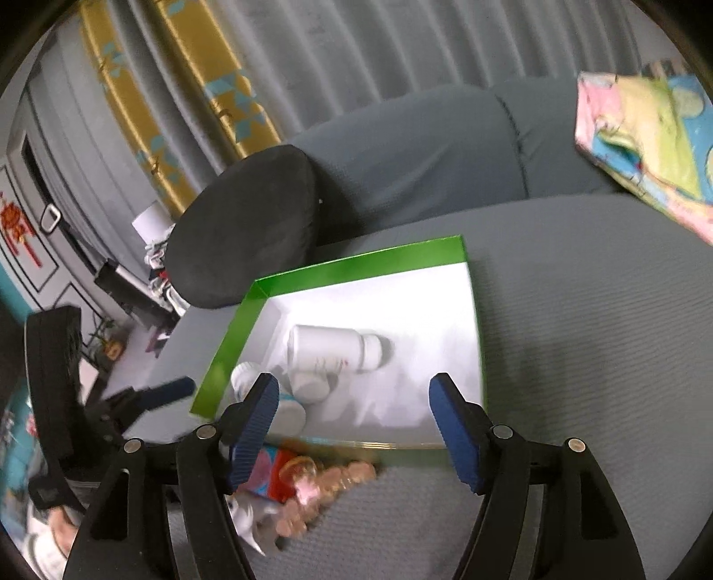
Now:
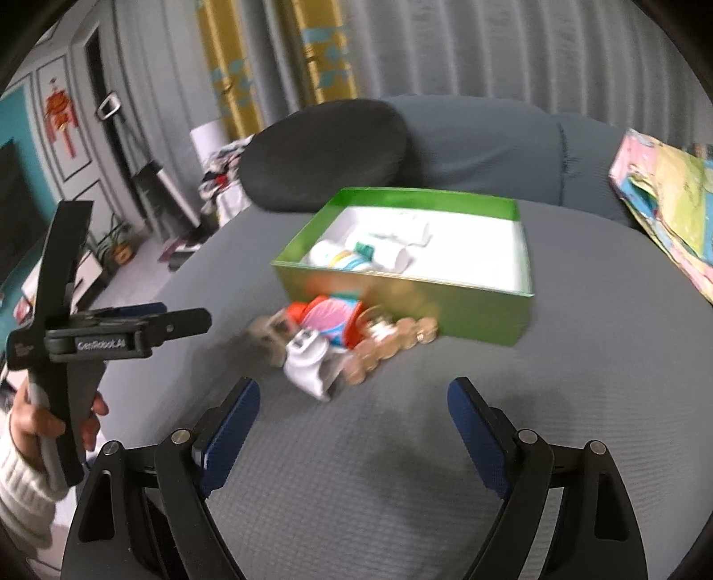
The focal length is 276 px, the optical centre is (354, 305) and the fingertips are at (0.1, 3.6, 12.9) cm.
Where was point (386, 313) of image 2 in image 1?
[310, 462]
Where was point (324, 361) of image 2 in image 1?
[257, 525]
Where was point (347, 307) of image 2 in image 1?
[269, 457]
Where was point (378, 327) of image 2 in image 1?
[301, 484]
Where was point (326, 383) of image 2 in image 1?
[267, 544]
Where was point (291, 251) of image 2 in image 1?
[213, 381]
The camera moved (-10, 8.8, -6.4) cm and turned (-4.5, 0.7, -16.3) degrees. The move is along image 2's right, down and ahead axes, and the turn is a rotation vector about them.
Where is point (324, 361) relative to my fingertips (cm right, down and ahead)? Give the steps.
Same point in image 1: (257, 525)
Lens distortion: too large to triangulate
Depth by eye ≈ 23.8 cm
Right of the camera = (x − centre x) × depth ÷ focal length = (324 − 354) × 23.8 ÷ 276 = -2.6 cm
Down from the camera = (y − centre y) × depth ÷ focal length = (361 − 305) × 23.8 ÷ 276 = 4.8 cm
From the fingertips = (right, down, depth) − fingertips = (-2.6, 4.8, 23.8) − (0.1, 3.6, 12.9) = (-2.7, 1.2, 10.9) cm
Between the fingers? no
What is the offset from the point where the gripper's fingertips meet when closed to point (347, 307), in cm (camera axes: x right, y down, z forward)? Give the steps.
Same point in image 1: (269, 457)
Lens distortion: too large to triangulate
Depth by eye ≈ 27.6 cm
Right of the camera = (x − centre x) × depth ÷ focal length = (347 − 354) × 27.6 ÷ 276 = -0.7 cm
Down from the camera = (y − centre y) × depth ÷ focal length = (307 − 305) × 27.6 ÷ 276 = 0.2 cm
From the fingertips = (right, down, depth) − fingertips = (-0.7, 0.2, 27.6) − (0.1, 3.6, 12.9) = (-0.8, -3.4, 14.7) cm
Between the fingers? no
